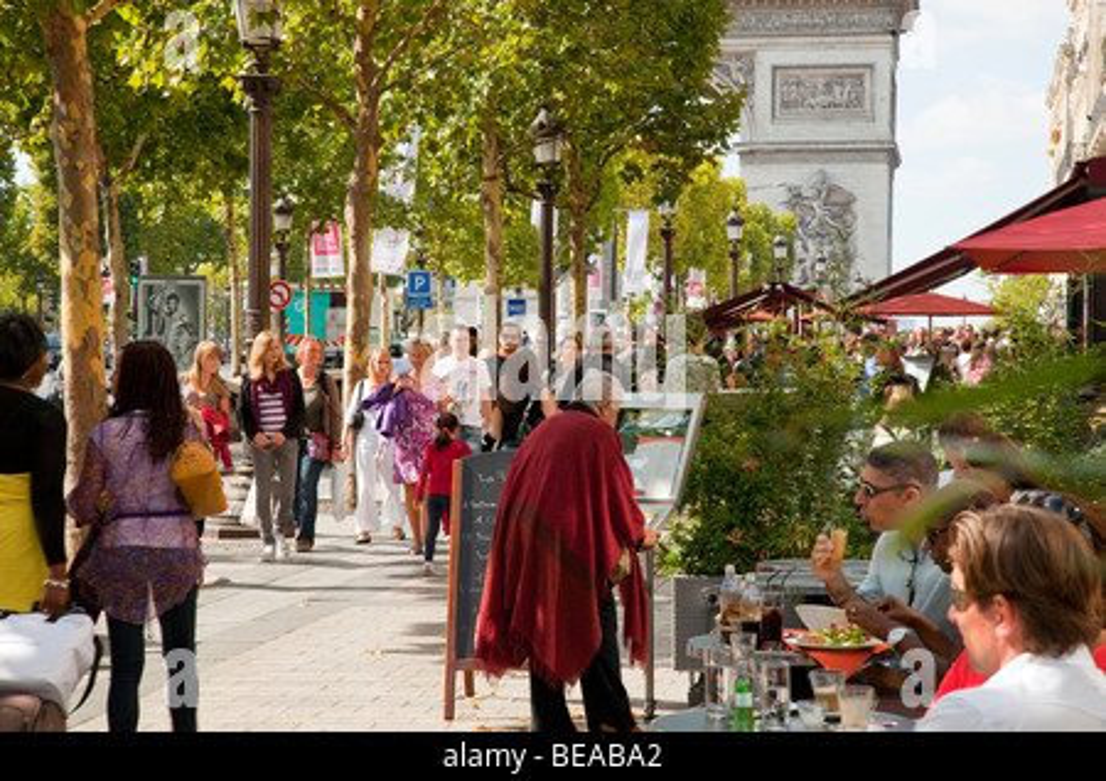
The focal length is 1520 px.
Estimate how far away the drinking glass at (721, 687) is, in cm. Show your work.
Endpoints: (719, 643), (721, 720)
Real size ~ 19.3 cm
Size in pixels = sqrt((721 - 719)**2 + (720 - 643)**2) = 77 px
Depth = focal length * real size / size in pixels = 1520 * 19.3 / 77 = 381.0 cm
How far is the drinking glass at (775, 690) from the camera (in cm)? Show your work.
Endpoints: (774, 658), (776, 729)
Real size ~ 17.0 cm
Size in pixels = sqrt((776 - 774)**2 + (729 - 658)**2) = 71 px
Depth = focal length * real size / size in pixels = 1520 * 17.0 / 71 = 363.9 cm
